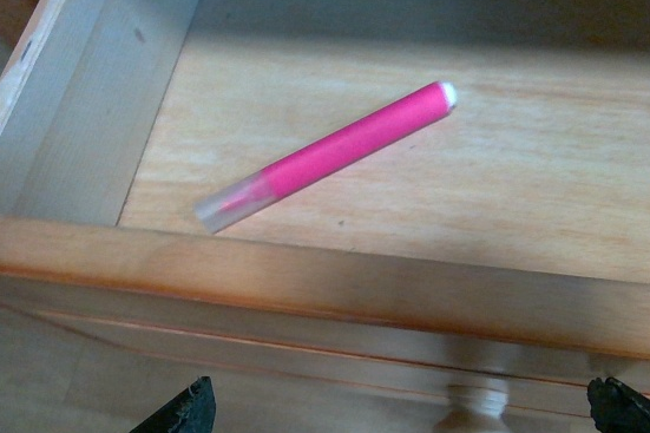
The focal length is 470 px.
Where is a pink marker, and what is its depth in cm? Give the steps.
Location: (427, 105)
Edges: (201, 219), (454, 91)
Apparent size = sqrt((454 - 201)**2 + (219 - 91)**2) = 284 px
Real size ~ 13.2 cm
Distance = focal length * real size / apparent size = 470 * 13.2 / 284 = 21.8 cm
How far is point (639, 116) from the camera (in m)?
0.21
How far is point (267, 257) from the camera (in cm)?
8.9
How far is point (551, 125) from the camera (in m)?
0.22
